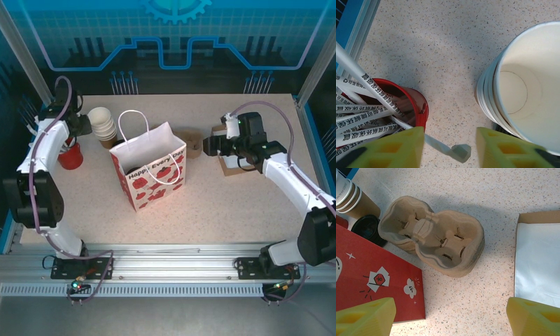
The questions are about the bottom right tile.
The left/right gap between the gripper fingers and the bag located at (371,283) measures 4.1 inches left.
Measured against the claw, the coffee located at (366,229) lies left.
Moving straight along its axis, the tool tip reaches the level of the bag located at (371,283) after 2.9 inches.
